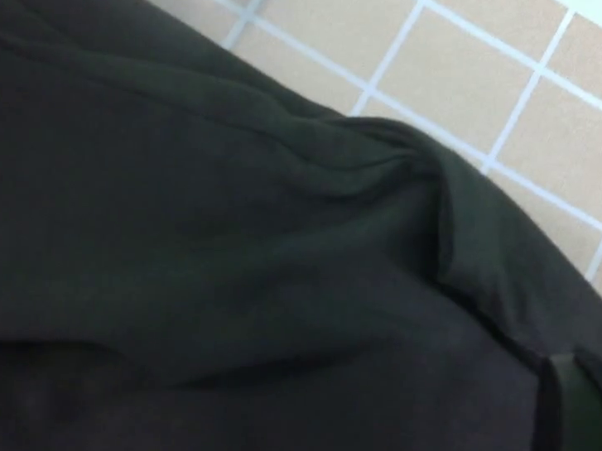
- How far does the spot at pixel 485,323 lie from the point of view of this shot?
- The spot at pixel 485,323 sits about 23.2 cm away.
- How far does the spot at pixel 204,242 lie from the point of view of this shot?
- The spot at pixel 204,242 sits about 23.4 cm away.
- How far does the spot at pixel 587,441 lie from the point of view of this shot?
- The spot at pixel 587,441 sits about 8.3 cm away.
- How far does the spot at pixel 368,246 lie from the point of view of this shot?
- The spot at pixel 368,246 sits about 23.0 cm away.
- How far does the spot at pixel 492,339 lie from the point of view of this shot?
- The spot at pixel 492,339 sits about 23.2 cm away.
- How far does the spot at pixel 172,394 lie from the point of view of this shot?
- The spot at pixel 172,394 sits about 23.1 cm away.
